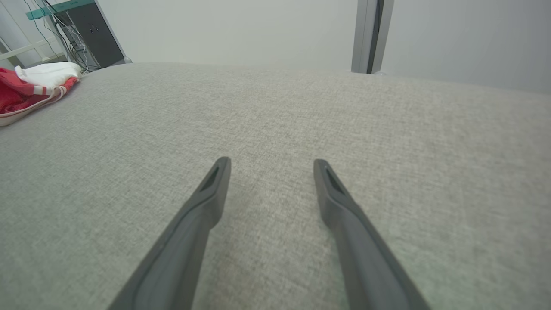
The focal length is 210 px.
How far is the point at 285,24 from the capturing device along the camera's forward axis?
1.672 ft

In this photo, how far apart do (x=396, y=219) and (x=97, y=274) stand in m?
0.128

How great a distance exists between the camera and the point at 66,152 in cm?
16.6

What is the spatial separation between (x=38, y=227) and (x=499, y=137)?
0.868ft

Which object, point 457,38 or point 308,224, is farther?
point 457,38

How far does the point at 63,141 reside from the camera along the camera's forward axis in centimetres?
18.0

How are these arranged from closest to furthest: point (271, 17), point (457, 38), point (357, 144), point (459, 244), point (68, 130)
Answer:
point (459, 244) → point (357, 144) → point (68, 130) → point (457, 38) → point (271, 17)

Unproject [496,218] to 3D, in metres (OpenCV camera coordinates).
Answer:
(0.093, 0.028, 0.084)

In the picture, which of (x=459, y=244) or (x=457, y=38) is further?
(x=457, y=38)

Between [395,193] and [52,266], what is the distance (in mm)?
159

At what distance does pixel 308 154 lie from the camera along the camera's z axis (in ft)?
0.418

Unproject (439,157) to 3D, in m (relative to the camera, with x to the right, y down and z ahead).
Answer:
(0.089, 0.003, 0.112)

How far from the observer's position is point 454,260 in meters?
0.075

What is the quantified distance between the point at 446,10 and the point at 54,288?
58.9 cm

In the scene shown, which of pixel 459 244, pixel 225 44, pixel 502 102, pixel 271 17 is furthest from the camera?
pixel 225 44

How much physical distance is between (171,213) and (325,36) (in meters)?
0.512

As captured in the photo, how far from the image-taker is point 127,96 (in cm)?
24.0

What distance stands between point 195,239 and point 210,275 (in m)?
0.022

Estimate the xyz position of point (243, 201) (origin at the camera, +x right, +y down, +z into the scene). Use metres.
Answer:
(-0.015, 0.024, 0.104)

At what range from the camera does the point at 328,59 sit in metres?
0.515

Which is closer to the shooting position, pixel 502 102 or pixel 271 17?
pixel 502 102

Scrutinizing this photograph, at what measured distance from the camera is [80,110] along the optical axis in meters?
0.231

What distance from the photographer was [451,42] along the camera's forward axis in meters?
0.394
